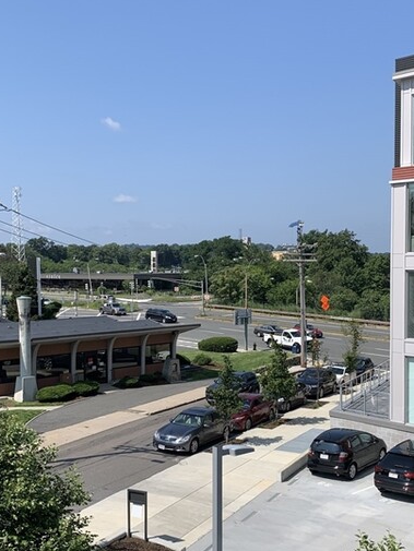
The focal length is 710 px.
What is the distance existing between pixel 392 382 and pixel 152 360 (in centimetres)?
2038

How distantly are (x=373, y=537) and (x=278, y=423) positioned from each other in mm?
12059

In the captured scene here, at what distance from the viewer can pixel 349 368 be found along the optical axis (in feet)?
117

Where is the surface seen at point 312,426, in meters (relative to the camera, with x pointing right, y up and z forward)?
(4.24, -6.03, 28.07)

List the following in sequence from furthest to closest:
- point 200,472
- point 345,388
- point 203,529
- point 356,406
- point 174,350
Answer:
point 174,350 → point 345,388 → point 356,406 → point 200,472 → point 203,529

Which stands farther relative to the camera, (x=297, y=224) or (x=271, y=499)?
(x=297, y=224)

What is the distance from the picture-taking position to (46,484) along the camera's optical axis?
742 cm

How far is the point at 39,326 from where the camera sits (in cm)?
3854

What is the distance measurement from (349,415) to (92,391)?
50.7 feet

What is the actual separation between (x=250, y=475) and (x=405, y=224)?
9615 millimetres

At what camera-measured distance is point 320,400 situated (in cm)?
3327

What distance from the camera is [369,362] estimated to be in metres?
41.4

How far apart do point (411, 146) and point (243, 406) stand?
1096cm

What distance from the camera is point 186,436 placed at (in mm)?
24175

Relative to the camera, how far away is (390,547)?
6.61 meters

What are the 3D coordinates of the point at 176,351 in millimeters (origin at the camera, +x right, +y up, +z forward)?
(-2030, -5087, 46995)

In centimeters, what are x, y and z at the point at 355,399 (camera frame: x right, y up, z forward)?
(560, -469, 2649)

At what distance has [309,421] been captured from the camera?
94.8ft

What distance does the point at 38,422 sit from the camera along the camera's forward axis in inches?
1167

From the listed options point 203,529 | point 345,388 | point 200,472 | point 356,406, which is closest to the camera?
point 203,529

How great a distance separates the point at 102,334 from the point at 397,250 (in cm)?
1900

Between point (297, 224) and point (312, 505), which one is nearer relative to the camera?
point (312, 505)
